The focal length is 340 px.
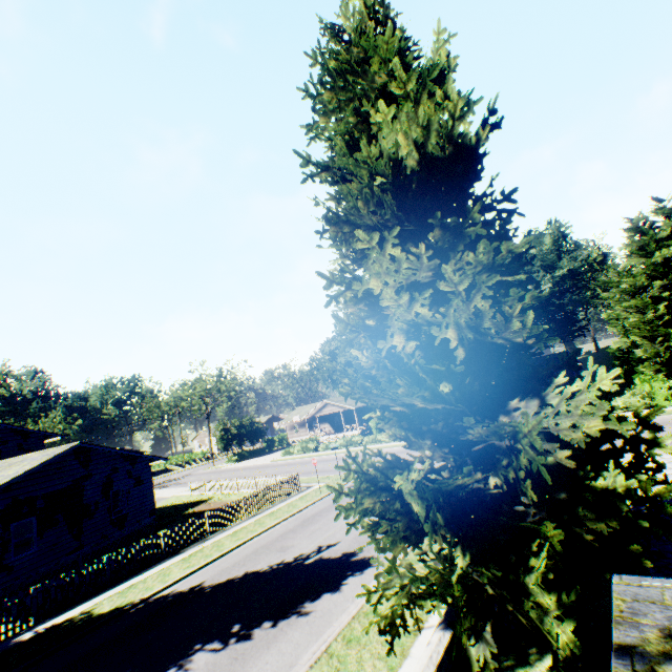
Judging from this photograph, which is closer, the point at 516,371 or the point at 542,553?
the point at 542,553

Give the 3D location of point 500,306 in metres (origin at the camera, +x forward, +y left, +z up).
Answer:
(6.81, -3.33, 0.61)

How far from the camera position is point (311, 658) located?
7.70 m

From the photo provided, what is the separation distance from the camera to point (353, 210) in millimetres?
7895

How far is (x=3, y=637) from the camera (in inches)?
486

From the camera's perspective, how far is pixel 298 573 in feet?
39.8

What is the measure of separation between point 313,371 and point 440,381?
4064 centimetres

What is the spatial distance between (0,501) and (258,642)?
49.4 feet

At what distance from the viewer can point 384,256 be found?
277 inches

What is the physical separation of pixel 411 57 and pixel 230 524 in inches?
899

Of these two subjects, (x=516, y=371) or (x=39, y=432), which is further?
(x=39, y=432)

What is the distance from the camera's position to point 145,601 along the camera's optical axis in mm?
12758

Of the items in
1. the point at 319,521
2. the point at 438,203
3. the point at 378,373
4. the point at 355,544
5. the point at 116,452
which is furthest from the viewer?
the point at 116,452

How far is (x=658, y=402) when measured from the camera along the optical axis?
25.2 metres

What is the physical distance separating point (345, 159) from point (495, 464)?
777cm

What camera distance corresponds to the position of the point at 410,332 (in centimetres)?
714

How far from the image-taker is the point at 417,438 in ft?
26.8

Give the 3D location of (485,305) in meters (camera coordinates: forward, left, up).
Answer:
(5.89, -2.62, 0.54)

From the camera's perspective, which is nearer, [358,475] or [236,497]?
[358,475]

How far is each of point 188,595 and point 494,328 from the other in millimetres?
14197

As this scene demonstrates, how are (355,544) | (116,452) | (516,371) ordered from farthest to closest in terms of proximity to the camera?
(116,452) → (355,544) → (516,371)

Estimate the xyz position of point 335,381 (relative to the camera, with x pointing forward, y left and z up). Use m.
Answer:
(45.53, 0.07, -6.19)

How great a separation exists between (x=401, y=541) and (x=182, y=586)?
11.5 m
